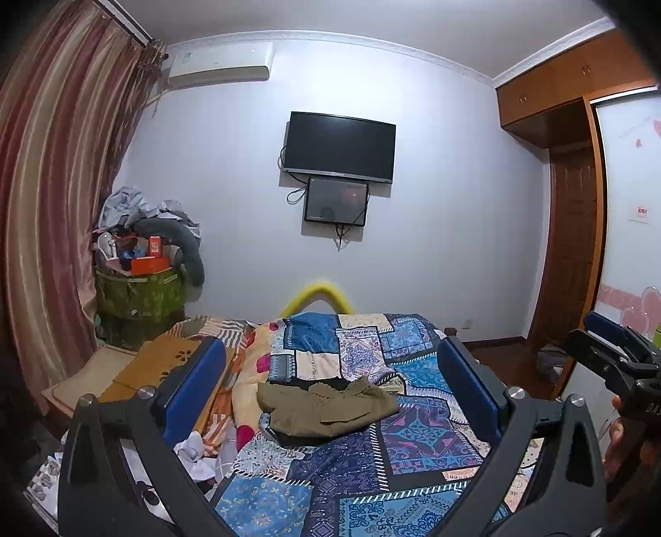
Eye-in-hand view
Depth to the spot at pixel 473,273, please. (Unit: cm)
About 185cm.
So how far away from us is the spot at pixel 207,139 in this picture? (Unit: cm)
About 150cm.
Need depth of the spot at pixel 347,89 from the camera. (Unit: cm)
About 152cm.
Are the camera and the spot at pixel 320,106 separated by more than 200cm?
No.
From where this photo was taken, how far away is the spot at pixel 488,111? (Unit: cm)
About 162cm.
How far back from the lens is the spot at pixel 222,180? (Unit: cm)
About 157cm.
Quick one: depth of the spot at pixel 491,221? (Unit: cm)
About 179cm.
